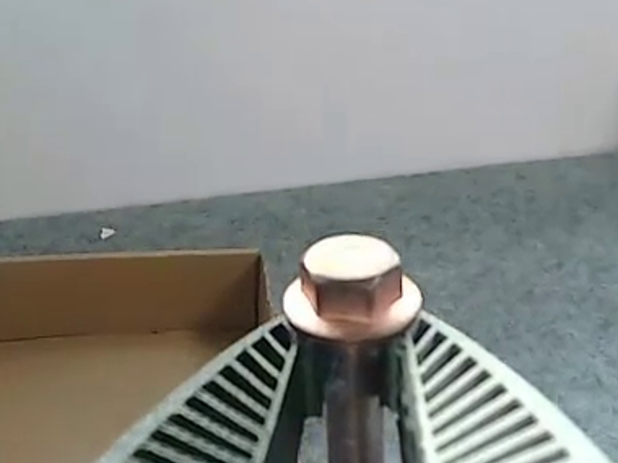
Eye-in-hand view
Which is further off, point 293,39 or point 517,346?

point 293,39

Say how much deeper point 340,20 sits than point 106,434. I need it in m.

0.148

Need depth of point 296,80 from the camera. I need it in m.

0.513

